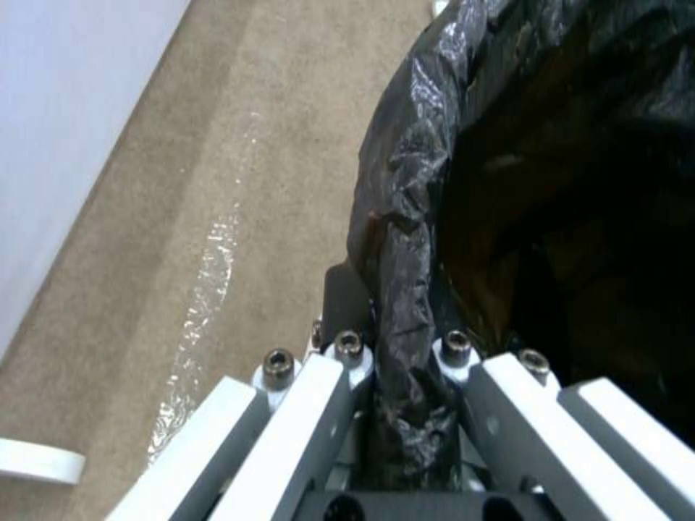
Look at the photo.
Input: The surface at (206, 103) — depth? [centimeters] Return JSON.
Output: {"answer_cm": 73.5}
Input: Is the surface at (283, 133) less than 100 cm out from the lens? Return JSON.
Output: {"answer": true}
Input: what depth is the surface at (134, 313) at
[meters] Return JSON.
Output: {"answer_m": 0.536}
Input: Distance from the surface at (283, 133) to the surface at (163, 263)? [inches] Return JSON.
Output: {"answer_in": 12.0}
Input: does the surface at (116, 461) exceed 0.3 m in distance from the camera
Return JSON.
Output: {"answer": true}
